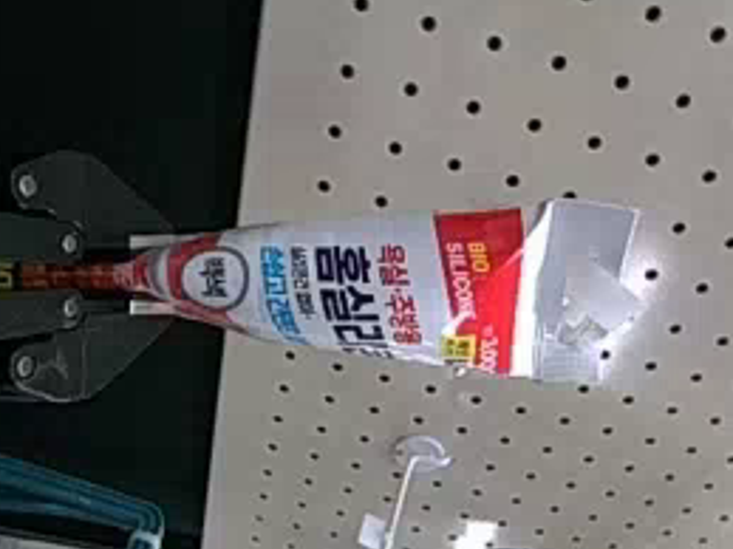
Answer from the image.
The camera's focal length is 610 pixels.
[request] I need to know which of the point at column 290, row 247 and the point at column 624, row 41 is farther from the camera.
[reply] point at column 624, row 41
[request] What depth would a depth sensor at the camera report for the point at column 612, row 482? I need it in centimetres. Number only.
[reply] 39.9
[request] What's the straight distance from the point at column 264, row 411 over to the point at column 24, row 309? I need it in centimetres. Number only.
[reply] 30.0
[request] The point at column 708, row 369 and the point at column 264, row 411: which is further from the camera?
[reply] point at column 264, row 411
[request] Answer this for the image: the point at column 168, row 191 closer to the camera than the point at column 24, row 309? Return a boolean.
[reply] false
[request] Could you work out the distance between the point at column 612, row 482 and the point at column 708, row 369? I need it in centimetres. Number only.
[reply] 11.2
